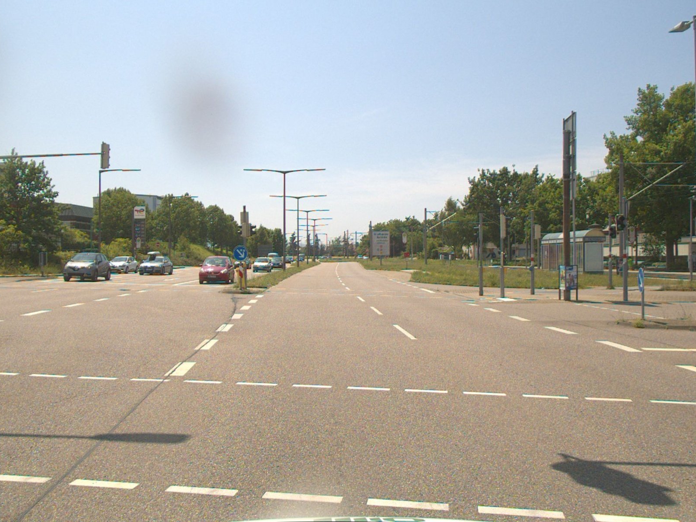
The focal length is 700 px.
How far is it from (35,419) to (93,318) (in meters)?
10.9

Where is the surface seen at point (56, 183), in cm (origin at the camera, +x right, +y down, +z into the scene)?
(-2548, -644, 6073)

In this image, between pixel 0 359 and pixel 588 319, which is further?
pixel 588 319

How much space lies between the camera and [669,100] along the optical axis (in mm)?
60991

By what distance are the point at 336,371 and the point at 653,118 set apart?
60334 mm

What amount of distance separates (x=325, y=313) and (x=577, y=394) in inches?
462

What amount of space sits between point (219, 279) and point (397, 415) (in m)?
33.0

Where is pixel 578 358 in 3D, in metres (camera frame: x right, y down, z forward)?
(3.63, 1.46, 11.17)

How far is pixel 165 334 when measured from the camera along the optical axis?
13.9 meters

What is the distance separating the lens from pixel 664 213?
5951 centimetres

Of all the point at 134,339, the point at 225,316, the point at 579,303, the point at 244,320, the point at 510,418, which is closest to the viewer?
the point at 510,418

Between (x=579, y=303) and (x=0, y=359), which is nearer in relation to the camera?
(x=0, y=359)

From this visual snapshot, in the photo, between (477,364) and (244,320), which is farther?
(244,320)

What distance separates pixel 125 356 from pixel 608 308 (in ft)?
53.1

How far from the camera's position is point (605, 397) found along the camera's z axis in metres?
7.98

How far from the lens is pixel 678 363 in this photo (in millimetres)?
10878

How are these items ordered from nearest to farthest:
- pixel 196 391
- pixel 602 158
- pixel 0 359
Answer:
pixel 196 391
pixel 0 359
pixel 602 158

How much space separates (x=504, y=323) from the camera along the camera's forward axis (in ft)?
55.8

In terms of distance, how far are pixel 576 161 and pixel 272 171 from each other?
1588 inches

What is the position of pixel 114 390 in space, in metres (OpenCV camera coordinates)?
(-2.69, 1.43, 8.06)

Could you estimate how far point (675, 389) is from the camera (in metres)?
8.55

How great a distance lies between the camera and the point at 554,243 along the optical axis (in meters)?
52.8

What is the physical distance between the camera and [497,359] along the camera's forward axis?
10948 millimetres
